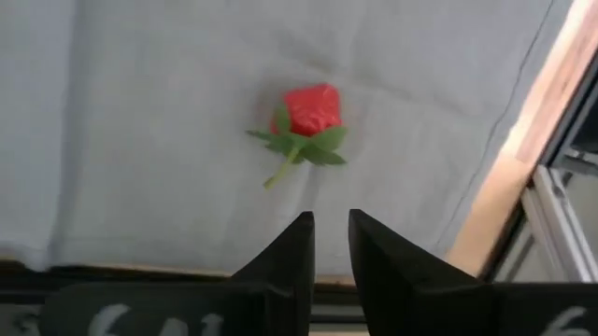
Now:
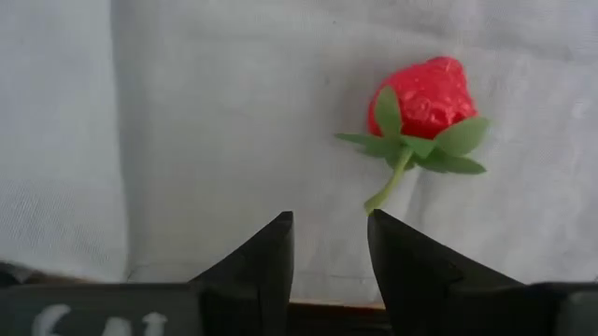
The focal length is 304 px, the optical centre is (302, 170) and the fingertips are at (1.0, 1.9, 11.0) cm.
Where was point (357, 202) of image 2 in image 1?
[261, 185]
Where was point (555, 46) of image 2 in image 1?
[400, 86]
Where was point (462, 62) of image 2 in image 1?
[339, 90]
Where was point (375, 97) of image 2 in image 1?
[276, 107]
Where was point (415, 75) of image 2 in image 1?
[302, 94]
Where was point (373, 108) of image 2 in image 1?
[274, 115]
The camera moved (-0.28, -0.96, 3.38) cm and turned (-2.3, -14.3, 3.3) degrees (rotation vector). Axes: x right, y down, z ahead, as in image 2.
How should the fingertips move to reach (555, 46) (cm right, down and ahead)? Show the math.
Match in image 1: (400, 86)
Lens distortion: small
With the camera's turn undone = (400, 86) rotated by (2.3, 14.3, -3.3) degrees = (489, 53)
Shift in x = 489 − 555 = -66 px
Pixels from centre = 489 − 302 = 187 px
Depth = (focal length × move right − pixels from centre × move ahead) / shift = (304 × (-0.28) − 187 × 3.38) / (-66) = (-85.12 − 632.06) / (-66) = -717.18 / (-66) = 10.9 cm
Right of the camera = (x − centre x) × depth / focal length = (555 − 302) × 10.9 / 304 = 9.1 cm
Down from the camera = (y − centre y) × depth / focal length = (46 − 170) × 10.9 / 304 = -4.4 cm
Offset = (right, down, depth) − fingertips = (9.1, -4.4, 10.9) − (1.0, 1.9, 11.0) = (8.1, -6.3, -0.1) cm
Between the fingers? no
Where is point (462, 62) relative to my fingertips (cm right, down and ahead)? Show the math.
Match in image 1: (339, 90)
Lens distortion: small
With the camera's turn undone = (339, 90) rotated by (2.3, 14.3, -3.3) degrees = (416, 67)
Shift in x = 416 − 462 = -46 px
Pixels from centre = 416 − 302 = 114 px
Depth = (focal length × move right − pixels from centre × move ahead) / shift = (304 × (-0.28) − 114 × 3.38) / (-46) = (-85.12 − 385.32) / (-46) = -470.44 / (-46) = 10.2 cm
Right of the camera = (x − centre x) × depth / focal length = (462 − 302) × 10.2 / 304 = 5.4 cm
Down from the camera = (y − centre y) × depth / focal length = (62 − 170) × 10.2 / 304 = -3.6 cm
Offset = (right, down, depth) − fingertips = (5.4, -3.6, 10.2) − (1.0, 1.9, 11.0) = (4.4, -5.5, -0.8) cm
Between the fingers? no
